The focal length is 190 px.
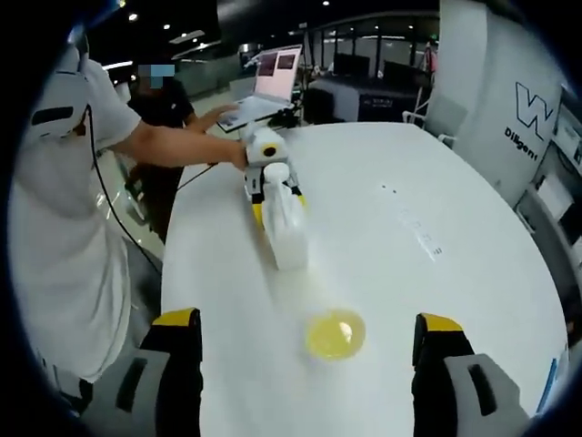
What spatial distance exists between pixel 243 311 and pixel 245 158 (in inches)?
11.69

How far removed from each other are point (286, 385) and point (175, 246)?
1.235ft

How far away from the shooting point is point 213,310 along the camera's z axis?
0.296 metres

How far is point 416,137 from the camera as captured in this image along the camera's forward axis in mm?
758

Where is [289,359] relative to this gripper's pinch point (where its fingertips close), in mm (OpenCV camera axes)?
(-26, 155, 118)

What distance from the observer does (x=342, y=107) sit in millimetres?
1696

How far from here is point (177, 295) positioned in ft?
1.013

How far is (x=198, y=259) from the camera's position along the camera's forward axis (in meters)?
0.367

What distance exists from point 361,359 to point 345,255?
0.658 ft

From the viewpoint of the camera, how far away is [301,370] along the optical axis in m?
0.233

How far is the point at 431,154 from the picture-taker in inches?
25.65

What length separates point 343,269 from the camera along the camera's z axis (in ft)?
1.139

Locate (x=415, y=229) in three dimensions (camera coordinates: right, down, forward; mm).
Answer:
(279, 14, 401)

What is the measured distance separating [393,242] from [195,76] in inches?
177.10

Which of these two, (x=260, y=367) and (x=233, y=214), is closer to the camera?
(x=260, y=367)

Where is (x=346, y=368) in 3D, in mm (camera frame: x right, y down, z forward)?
(74, 226, 233)

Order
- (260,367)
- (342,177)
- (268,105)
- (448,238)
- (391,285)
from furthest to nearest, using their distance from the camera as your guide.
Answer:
(268,105)
(342,177)
(448,238)
(391,285)
(260,367)

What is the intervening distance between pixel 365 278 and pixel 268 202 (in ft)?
0.725

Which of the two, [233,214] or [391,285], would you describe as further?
[233,214]

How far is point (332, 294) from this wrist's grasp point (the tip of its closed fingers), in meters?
0.207

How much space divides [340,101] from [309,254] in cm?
191.2

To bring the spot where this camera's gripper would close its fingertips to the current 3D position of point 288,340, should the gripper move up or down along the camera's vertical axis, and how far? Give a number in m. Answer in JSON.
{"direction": "down", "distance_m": 0.131}

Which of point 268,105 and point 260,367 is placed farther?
point 268,105

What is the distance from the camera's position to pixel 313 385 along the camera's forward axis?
8.45 inches

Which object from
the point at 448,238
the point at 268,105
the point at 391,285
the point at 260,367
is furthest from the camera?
the point at 268,105

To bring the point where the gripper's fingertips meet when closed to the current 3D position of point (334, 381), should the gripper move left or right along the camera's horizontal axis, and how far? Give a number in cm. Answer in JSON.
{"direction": "right", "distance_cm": 4.3}

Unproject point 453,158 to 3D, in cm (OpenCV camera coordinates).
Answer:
(73.3, -31.0, 65.3)
